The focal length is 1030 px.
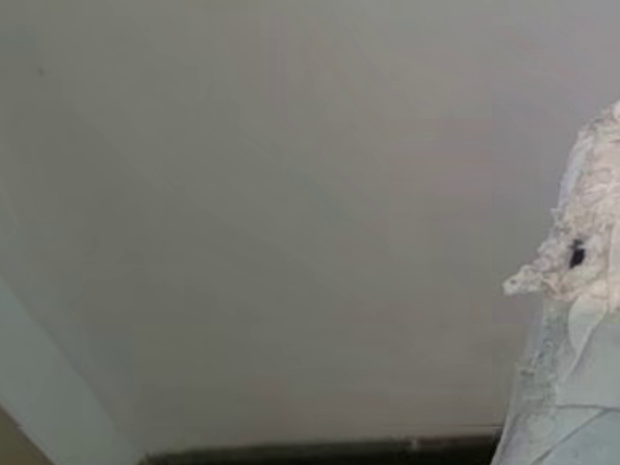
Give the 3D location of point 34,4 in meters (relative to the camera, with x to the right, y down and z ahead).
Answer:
(-0.135, -0.118, 0.583)

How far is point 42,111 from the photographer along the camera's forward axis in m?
0.642

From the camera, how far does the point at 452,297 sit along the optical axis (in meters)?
0.706

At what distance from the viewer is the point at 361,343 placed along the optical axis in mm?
763

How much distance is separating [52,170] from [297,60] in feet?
0.605

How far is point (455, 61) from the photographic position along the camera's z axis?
55.4 cm

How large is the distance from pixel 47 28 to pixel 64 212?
14.8cm

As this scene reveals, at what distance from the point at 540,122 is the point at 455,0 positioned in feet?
0.305

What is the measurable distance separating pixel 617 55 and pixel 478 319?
25.1cm

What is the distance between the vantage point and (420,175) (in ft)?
2.042

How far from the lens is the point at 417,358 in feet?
2.515

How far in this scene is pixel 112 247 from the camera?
72.4 cm

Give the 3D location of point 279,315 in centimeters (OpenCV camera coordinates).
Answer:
(-1.6, 5.7, 75.1)

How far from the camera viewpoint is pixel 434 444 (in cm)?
85.0

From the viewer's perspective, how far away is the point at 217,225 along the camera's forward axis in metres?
0.689

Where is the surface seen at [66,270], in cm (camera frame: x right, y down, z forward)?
(-15.1, 2.4, 75.1)
